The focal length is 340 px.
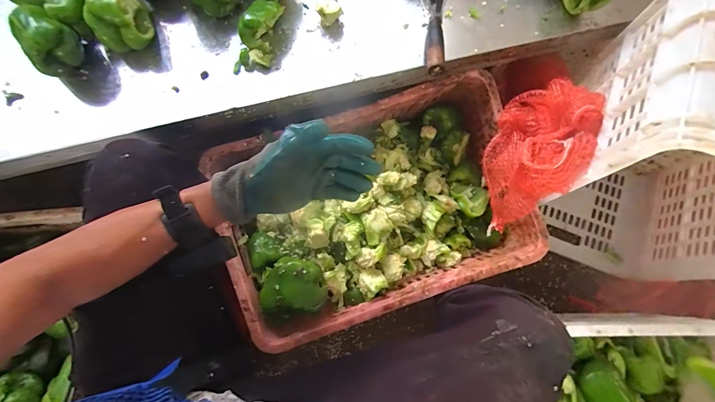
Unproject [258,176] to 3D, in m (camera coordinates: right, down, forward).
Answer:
(-0.111, -0.028, 0.376)

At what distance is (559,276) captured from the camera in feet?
2.626

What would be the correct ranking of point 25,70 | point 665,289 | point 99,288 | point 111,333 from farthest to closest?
1. point 665,289
2. point 25,70
3. point 111,333
4. point 99,288

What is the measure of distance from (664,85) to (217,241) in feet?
1.862

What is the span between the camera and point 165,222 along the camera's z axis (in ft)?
1.196

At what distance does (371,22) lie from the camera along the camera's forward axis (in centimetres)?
53.7

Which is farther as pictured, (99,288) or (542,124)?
(542,124)

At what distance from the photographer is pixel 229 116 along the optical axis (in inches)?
19.70

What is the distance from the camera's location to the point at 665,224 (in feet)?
2.405

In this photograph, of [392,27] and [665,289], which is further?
[665,289]

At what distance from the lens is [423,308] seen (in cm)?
78.9

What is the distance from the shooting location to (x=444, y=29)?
523 mm

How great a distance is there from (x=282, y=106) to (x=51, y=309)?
0.366 metres

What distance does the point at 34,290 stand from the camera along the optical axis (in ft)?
1.005

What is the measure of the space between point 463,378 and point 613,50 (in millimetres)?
584

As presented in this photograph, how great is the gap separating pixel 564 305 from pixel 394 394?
23.74 inches

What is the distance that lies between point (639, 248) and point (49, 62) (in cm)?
115.3

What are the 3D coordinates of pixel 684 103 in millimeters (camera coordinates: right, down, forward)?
(358, -107, 367)

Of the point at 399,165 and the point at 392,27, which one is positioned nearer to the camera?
the point at 392,27

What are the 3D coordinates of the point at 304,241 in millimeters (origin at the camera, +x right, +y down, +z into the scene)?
(-92, 69, 582)

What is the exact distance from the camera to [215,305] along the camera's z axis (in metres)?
0.479

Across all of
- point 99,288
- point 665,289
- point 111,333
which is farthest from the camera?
point 665,289

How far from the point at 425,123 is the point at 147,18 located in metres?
0.496
